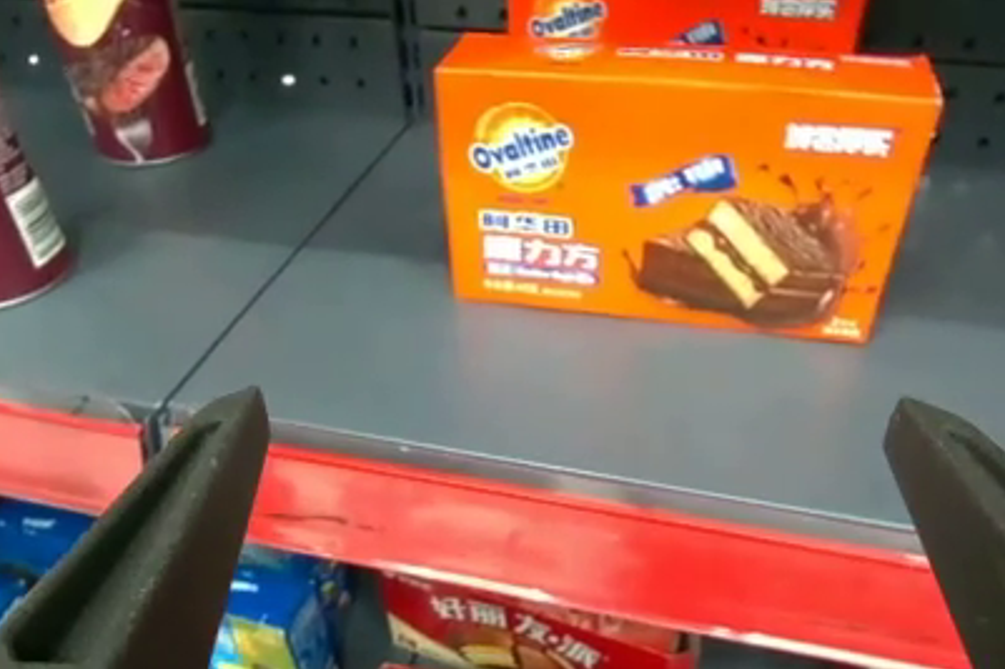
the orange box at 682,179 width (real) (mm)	105
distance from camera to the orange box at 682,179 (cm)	31.5
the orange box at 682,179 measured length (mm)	179
